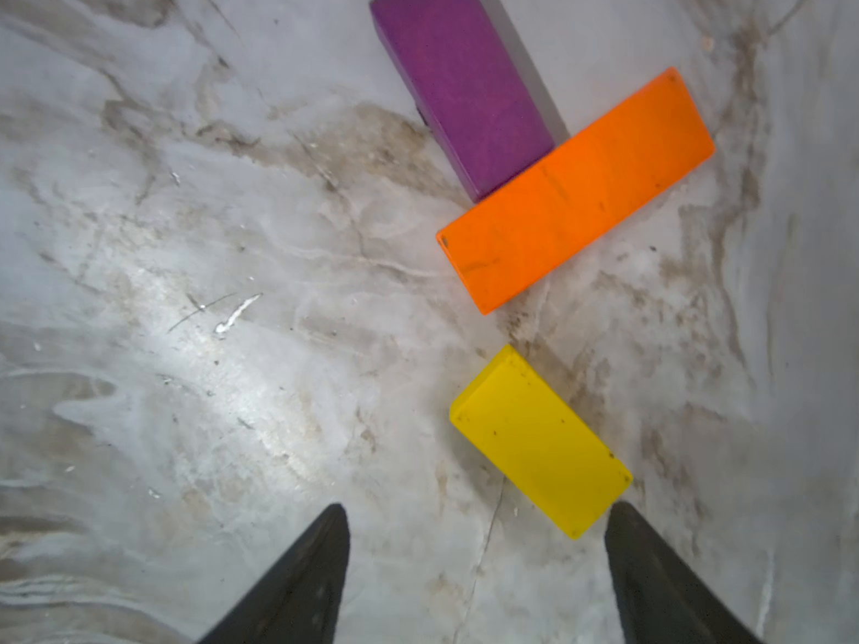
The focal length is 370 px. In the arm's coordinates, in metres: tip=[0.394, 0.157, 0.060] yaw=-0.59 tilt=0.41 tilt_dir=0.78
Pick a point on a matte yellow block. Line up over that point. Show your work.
Matte yellow block: pixel (511, 414)
Spot straight below the gripper: (472, 452)
Gap right in the picture: about 0.012 m
Gap up in the picture: about 0.019 m
Picture right, in the arm's axes = (cos(yaw), sin(yaw)) = (cos(-0.59), sin(-0.59)) = (0.831, -0.556)
Picture up, in the arm's axes = (-sin(yaw), cos(yaw)) = (0.556, 0.831)
Move = gap right * picture right + gap up * picture up = 0.012 * (0.831, -0.556) + 0.019 * (0.556, 0.831) = (0.021, 0.009) m
New position = tip + move = (0.394, 0.157) + (0.021, 0.009) = (0.415, 0.166) m
Distance to move = sqrt(0.021^2 + 0.009^2) = 0.023 m
Lined up already (within 0.02 m)? 0.023 >= 0.02, so no
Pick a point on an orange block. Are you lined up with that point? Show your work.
Orange block: pixel (558, 206)
Spot straight below the gripper: (472, 452)
Gap right in the picture: about 0.025 m
Gap up in the picture: about 0.081 m
Picture right, in the arm's axes = (cos(yaw), sin(yaw)) = (cos(-0.59), sin(-0.59)) = (0.831, -0.556)
Picture up, in the arm's axes = (-sin(yaw), cos(yaw)) = (0.556, 0.831)
Move = gap right * picture right + gap up * picture up = 0.025 * (0.831, -0.556) + 0.081 * (0.556, 0.831) = (0.066, 0.053) m
New position = tip + move = (0.394, 0.157) + (0.066, 0.053) = (0.460, 0.210) m
Distance to move = sqrt(0.066^2 + 0.053^2) = 0.085 m
Lined up (within 0.02 m)? 0.085 >= 0.02, so no
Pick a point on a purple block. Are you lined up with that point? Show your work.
Purple block: pixel (434, 26)
Spot straight below the gripper: (472, 452)
Gap right in the picture: about -0.013 m
Gap up in the picture: about 0.127 m
Picture right, in the arm's axes = (cos(yaw), sin(yaw)) = (cos(-0.59), sin(-0.59)) = (0.831, -0.556)
Picture up, in the arm's axes = (-sin(yaw), cos(yaw)) = (0.556, 0.831)
Move = gap right * picture right + gap up * picture up = -0.013 * (0.831, -0.556) + 0.127 * (0.556, 0.831) = (0.060, 0.113) m
New position = tip + move = (0.394, 0.157) + (0.060, 0.113) = (0.454, 0.270) m
Distance to move = sqrt(0.060^2 + 0.113^2) = 0.128 m
Lined up (within 0.02 m)? 0.128 >= 0.02, so no
